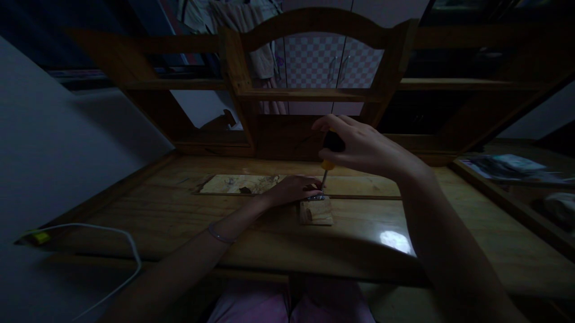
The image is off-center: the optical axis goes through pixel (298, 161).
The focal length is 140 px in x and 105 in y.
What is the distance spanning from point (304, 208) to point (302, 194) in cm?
5.3

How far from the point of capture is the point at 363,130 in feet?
0.562

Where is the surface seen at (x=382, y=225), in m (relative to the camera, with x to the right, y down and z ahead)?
(0.174, 0.176, 0.290)

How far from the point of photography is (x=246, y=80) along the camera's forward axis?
38.0cm

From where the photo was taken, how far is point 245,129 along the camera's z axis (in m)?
0.408

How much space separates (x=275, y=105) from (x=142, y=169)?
88.5 cm

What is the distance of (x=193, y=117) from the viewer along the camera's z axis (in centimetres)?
84.0

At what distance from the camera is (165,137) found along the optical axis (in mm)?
478

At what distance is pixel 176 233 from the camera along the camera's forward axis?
27.9 centimetres

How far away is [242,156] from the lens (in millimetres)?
525

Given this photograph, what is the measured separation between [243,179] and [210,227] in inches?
7.10

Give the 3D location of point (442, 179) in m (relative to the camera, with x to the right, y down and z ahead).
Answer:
(0.424, 0.069, 0.410)

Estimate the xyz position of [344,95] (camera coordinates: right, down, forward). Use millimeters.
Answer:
(106, -206, 323)

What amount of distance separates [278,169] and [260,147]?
12.9 cm

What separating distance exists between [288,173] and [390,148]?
1.029 feet

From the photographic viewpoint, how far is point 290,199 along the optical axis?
285 mm

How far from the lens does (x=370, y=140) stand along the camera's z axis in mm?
161
